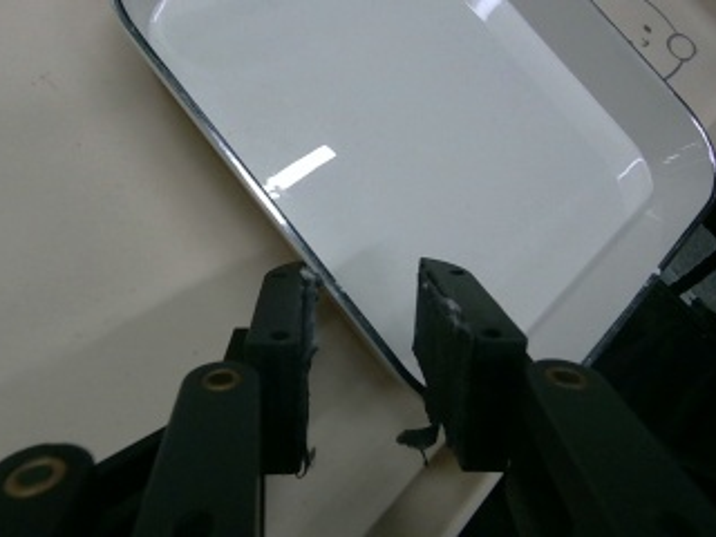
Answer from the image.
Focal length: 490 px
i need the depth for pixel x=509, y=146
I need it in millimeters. Roughly 178 mm from the viewpoint.
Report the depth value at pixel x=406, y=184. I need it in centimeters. Approximately 15.3 cm.
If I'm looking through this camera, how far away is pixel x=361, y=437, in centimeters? Estimated at 11.8 cm.
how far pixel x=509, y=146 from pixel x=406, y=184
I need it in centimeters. Best guess: 5.0 cm.
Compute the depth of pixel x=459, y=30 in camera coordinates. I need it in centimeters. It's 19.2 cm away.
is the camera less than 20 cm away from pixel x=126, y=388 yep
